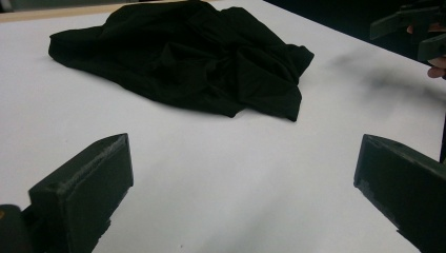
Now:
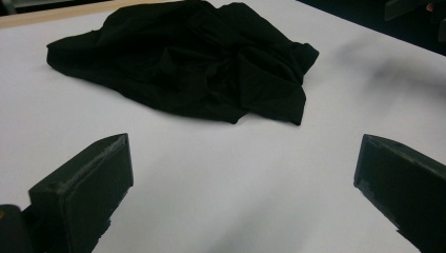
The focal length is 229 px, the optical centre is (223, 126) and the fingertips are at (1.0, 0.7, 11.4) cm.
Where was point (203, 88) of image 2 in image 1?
[203, 80]
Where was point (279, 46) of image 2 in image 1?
[276, 48]
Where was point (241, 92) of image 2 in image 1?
[239, 87]
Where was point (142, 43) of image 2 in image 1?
[144, 39]
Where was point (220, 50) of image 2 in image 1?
[219, 48]
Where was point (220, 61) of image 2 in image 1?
[219, 59]
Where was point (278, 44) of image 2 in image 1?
[275, 46]
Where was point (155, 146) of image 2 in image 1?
[154, 136]
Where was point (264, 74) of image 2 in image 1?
[262, 71]
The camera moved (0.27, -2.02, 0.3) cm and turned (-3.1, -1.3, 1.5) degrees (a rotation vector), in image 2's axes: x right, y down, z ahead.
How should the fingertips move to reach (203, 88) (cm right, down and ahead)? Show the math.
In image 1: (203, 80)
Lens distortion: small
With the camera's turn undone = (203, 80) rotated by (3.1, 1.3, -1.5) degrees = (207, 68)
Disparity in y = 68 − 88 = -20 px
Pixels from centre = 68 − 126 = -58 px
Depth = (focal length × move down − pixels from centre × move ahead) / disparity = (229 × (-2.02) − (-58) × 0.3) / (-20) = (-462.58 − (-17.4)) / (-20) = -445.18 / (-20) = 22.3 cm
Right of the camera = (x − centre x) × depth / focal length = (203 − 223) × 22.3 / 229 = -1.9 cm
Down from the camera = (y − centre y) × depth / focal length = (88 − 126) × 22.3 / 229 = -3.7 cm
Offset = (right, down, depth) − fingertips = (-1.9, -3.7, 22.3) − (1.0, 0.7, 11.4) = (-2.9, -4.4, 10.9) cm
Between the fingers? no
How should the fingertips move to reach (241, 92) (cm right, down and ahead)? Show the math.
In image 1: (239, 87)
Lens distortion: small
With the camera's turn undone = (239, 87) rotated by (3.1, 1.3, -1.5) degrees = (243, 74)
Disparity in y = 74 − 92 = -18 px
Pixels from centre = 74 − 126 = -52 px
Depth = (focal length × move down − pixels from centre × move ahead) / disparity = (229 × (-2.02) − (-52) × 0.3) / (-18) = (-462.58 − (-15.6)) / (-18) = -446.98 / (-18) = 24.8 cm
Right of the camera = (x − centre x) × depth / focal length = (241 − 223) × 24.8 / 229 = 1.9 cm
Down from the camera = (y − centre y) × depth / focal length = (92 − 126) × 24.8 / 229 = -3.7 cm
Offset = (right, down, depth) − fingertips = (1.9, -3.7, 24.8) − (1.0, 0.7, 11.4) = (0.9, -4.4, 13.4) cm
Between the fingers? no
